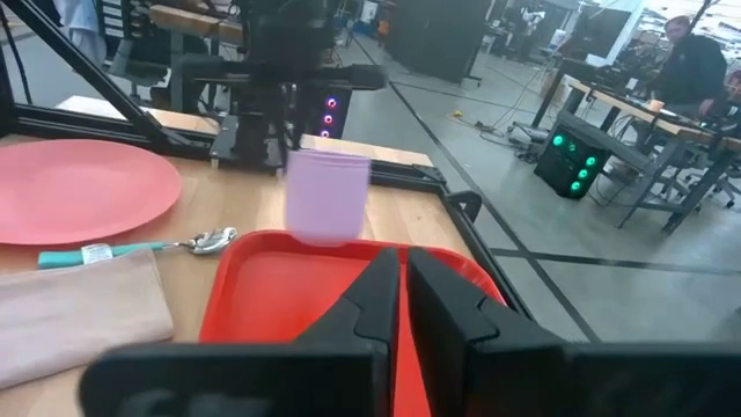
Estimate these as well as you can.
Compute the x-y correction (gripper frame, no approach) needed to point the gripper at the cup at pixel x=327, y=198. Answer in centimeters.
In the gripper's own frame, pointing the fingers straight at the cup at pixel x=327, y=198 calls for a shift of 5.2 cm left and 6.4 cm down.
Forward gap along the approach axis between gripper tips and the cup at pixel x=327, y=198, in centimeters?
Projected onto the approach axis, the distance from the fingertips to the cup at pixel x=327, y=198 comes to 24.7 cm.
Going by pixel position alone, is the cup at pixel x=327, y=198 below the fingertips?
No.
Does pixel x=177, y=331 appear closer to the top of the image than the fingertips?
No.
